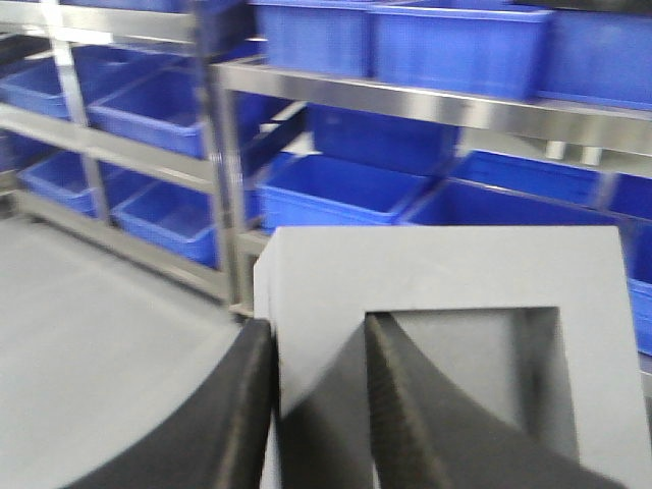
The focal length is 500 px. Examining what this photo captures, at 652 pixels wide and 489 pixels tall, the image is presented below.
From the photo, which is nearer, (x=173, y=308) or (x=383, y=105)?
(x=383, y=105)

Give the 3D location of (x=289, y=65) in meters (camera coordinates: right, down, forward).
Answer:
(-0.066, -0.418, 1.339)

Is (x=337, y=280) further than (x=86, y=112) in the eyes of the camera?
No

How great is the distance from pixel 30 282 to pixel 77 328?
40.0 centimetres

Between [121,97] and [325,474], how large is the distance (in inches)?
72.33

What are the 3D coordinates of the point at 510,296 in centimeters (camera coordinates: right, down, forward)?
(4.9, 1.8, 12.5)

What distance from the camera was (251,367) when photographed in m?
0.092

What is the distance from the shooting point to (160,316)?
5.817ft

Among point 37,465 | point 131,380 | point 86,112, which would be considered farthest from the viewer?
point 86,112

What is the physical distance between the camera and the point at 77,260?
2098 mm

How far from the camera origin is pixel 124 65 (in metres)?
1.985

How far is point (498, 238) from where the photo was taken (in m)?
0.128

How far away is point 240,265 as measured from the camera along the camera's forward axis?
1576 millimetres

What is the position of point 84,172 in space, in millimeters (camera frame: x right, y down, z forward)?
(-1106, -242, 2428)

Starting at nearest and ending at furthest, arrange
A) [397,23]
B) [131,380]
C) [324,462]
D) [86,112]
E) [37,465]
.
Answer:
[324,462] → [397,23] → [37,465] → [131,380] → [86,112]

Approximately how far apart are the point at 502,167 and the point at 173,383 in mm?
1224

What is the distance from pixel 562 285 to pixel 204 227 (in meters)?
1.923

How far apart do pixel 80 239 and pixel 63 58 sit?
851 mm

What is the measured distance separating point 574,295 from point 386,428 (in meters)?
0.063

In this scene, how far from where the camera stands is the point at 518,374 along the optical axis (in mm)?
132

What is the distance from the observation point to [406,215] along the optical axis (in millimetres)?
1312

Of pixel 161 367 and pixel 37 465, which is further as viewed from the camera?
pixel 161 367

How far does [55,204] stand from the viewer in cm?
217.8
